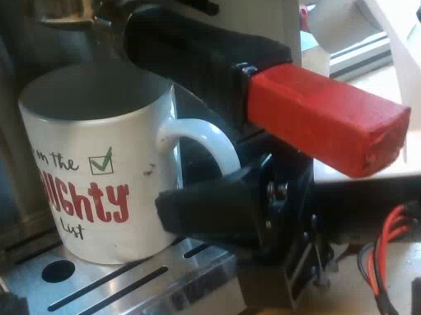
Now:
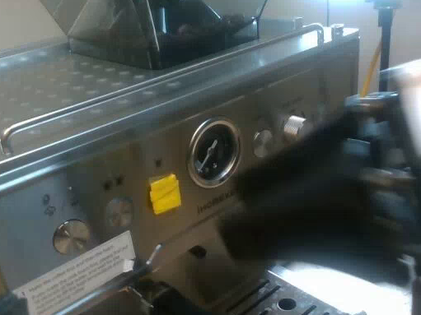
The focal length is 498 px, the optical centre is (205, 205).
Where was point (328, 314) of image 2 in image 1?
hidden
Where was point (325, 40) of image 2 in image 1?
out of view
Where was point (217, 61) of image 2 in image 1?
out of view
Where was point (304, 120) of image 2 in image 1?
out of view
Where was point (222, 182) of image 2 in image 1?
out of view
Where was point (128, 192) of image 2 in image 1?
out of view
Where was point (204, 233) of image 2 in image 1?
out of view
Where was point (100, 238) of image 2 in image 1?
out of view
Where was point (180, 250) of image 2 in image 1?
out of view
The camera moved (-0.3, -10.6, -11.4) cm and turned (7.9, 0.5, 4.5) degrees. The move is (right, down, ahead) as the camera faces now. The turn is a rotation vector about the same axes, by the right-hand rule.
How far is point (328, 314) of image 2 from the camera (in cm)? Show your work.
In image 1: hidden, so can't triangulate
Estimated depth ≈ 49.2 cm
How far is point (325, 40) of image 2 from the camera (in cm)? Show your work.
In image 1: out of view, so can't triangulate
Estimated depth ≈ 35.7 cm
